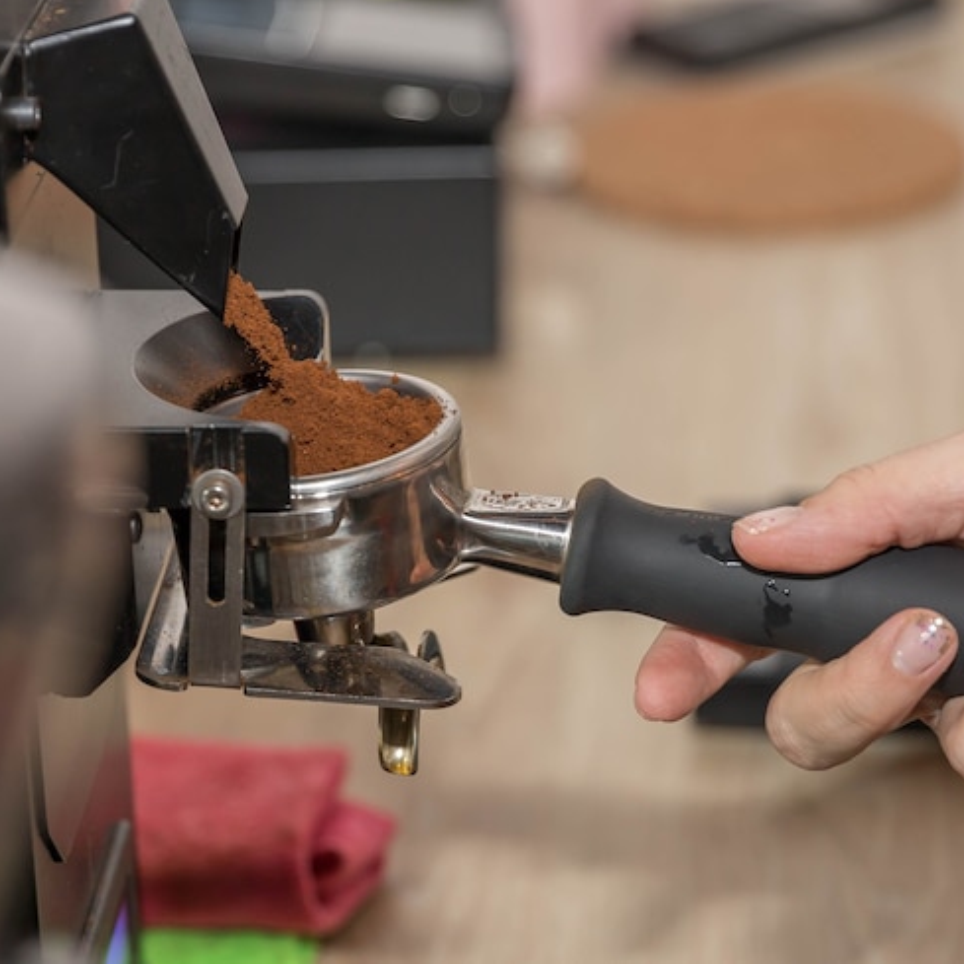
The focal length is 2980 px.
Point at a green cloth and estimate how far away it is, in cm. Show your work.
Location: (225, 947)
Opposite edges: (142, 945), (316, 949)
Apparent size = √((316 − 142)² + (949 − 945)²) = 174 px
True size ≈ 5.1 cm
Distance from the camera = focal length × true size / apparent size = 2980 × 5.1 / 174 = 87.3 cm
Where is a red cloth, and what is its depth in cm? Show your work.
Location: (251, 836)
Opposite edges: (137, 813), (383, 866)
Apparent size = √((383 − 137)² + (866 − 813)²) = 252 px
True size ≈ 7.5 cm
Distance from the camera = focal length × true size / apparent size = 2980 × 7.5 / 252 = 88.7 cm
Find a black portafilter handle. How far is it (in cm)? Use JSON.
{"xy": [789, 602], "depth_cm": 75.6}
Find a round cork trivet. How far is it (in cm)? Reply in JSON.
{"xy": [769, 156], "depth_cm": 142.1}
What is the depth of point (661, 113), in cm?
148.0
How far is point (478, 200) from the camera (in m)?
1.184
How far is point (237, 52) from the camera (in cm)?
117.9
